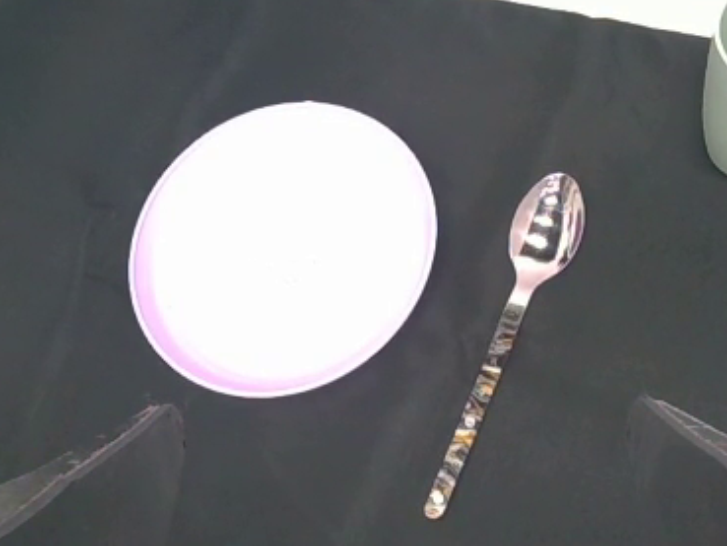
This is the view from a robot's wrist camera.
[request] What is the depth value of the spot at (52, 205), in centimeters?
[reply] 56.9 cm.
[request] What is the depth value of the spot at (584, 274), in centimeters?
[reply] 44.7 cm.
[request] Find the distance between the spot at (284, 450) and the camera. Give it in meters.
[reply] 0.451 m.
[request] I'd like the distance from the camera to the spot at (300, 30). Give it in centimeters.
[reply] 57.7 cm.
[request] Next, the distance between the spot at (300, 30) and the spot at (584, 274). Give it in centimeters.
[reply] 28.0 cm.
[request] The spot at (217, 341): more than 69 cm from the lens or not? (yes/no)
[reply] No.
